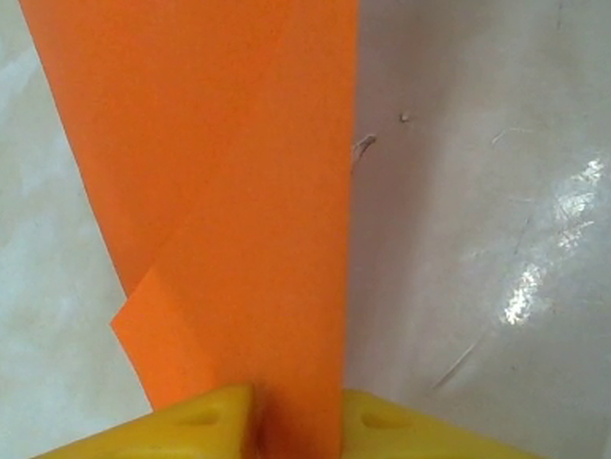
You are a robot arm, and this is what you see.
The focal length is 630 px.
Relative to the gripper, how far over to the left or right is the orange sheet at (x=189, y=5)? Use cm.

1.8 cm left

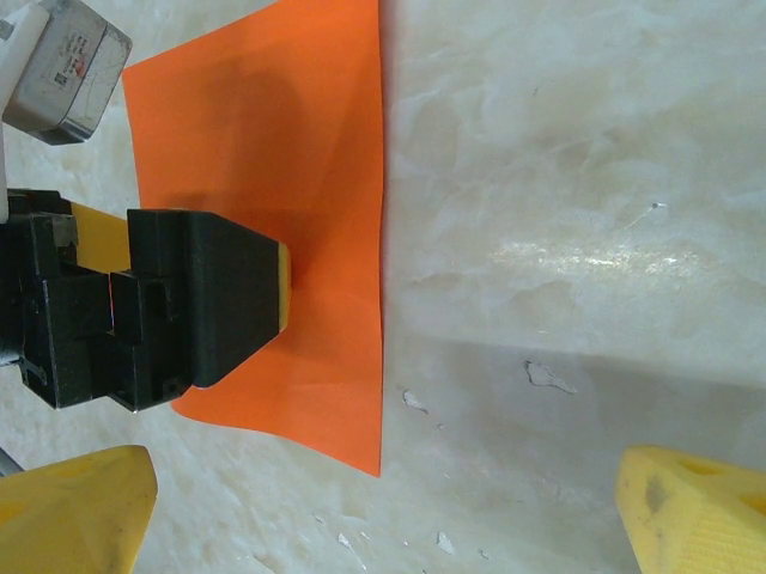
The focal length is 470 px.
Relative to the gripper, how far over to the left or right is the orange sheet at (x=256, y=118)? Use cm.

6.0 cm left

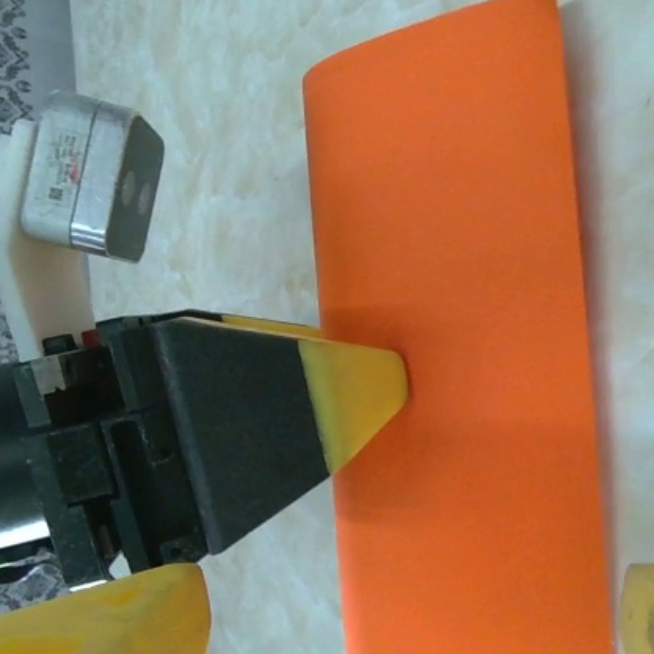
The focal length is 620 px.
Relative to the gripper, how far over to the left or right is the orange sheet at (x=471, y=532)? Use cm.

1.8 cm right

